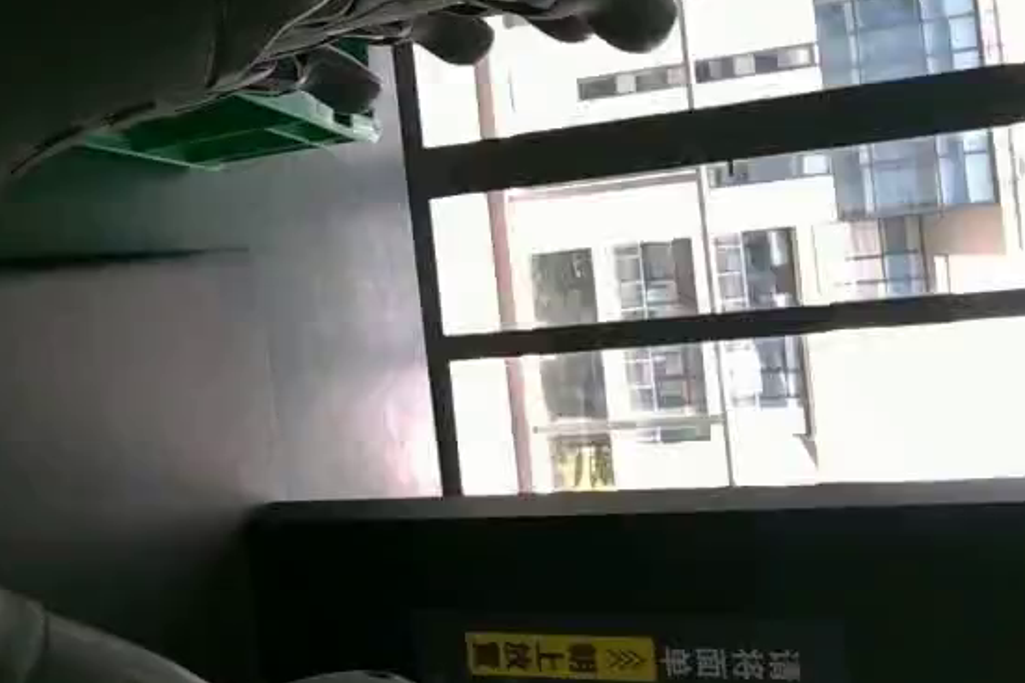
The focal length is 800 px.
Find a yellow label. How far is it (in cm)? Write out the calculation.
Pixel: (573, 657)
Edges: (467, 654), (655, 660)
Size in the image = √((655 - 467)² + (660 - 654)²) = 188 px
True size ≈ 9.3 cm
Distance = focal length · true size / size in the image = 800 · 9.3 / 188 = 39.6 cm
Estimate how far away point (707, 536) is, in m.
0.370
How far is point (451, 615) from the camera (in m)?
0.401
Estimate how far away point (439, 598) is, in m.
0.403
